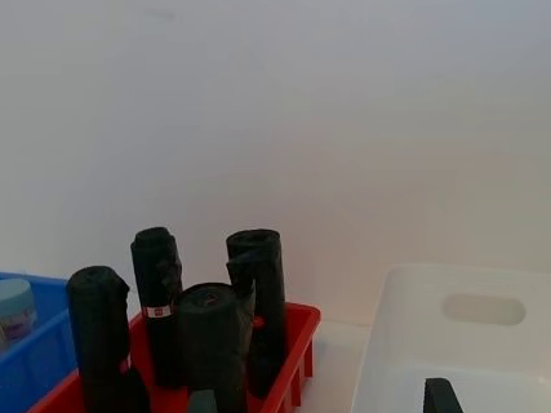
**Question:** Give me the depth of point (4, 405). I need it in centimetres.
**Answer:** 45.0 cm.

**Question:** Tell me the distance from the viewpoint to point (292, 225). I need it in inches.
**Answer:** 23.6 in.

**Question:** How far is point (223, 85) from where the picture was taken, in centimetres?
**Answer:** 57.5 cm.

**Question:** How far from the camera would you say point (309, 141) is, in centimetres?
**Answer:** 56.1 cm.

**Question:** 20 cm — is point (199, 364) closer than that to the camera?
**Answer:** No.

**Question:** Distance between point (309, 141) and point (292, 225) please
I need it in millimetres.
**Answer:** 102 mm.

